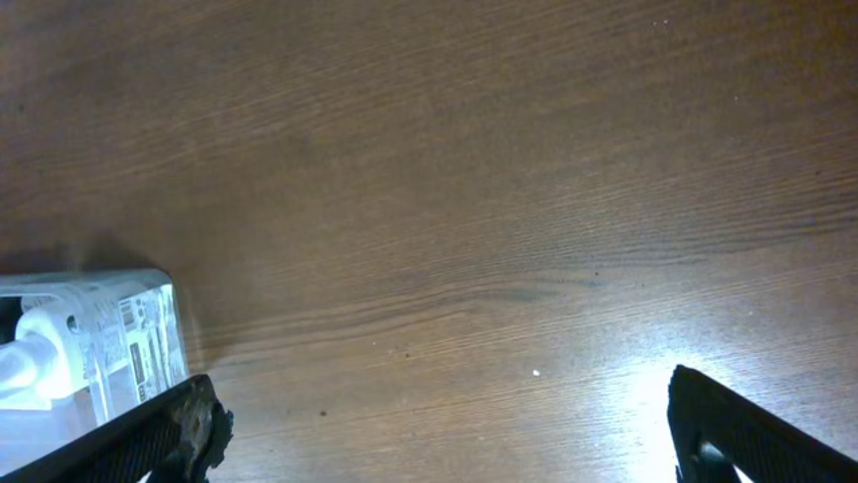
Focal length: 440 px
how far ahead of the gripper tips is the container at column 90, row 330 along its axis
I need it in inches.
=> 6.4
Does the container lie on the left-hand or right-hand side of the gripper?
=> left
